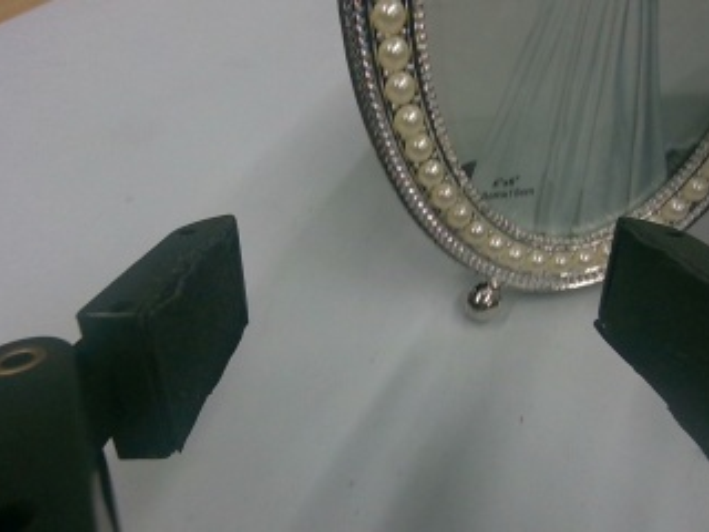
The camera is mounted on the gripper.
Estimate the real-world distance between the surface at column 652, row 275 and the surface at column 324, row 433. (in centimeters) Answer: Just about 9.7 cm.
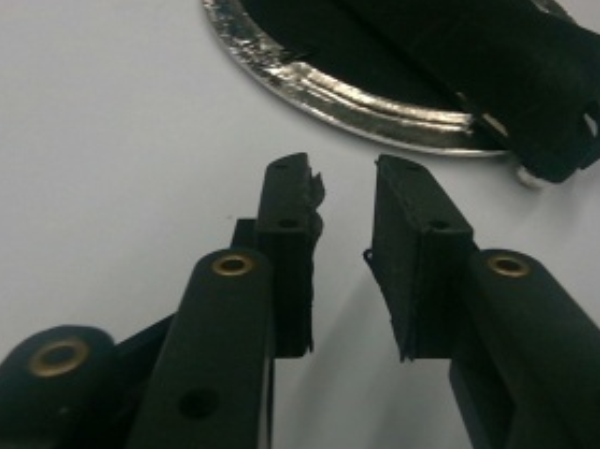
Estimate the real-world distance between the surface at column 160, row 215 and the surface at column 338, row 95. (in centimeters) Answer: Just about 7.5 cm.
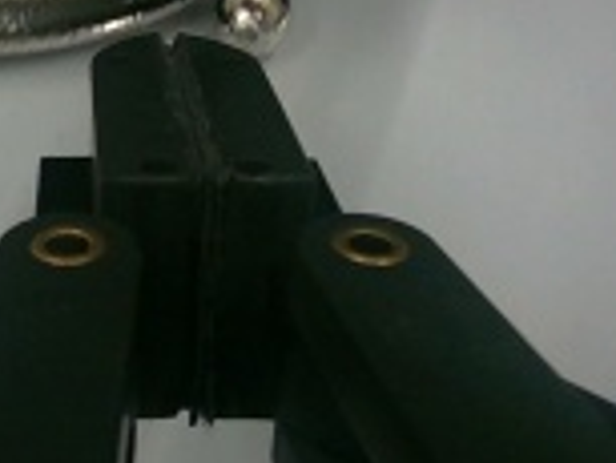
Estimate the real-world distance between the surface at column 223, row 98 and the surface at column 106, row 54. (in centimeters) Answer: Just about 1.8 cm.
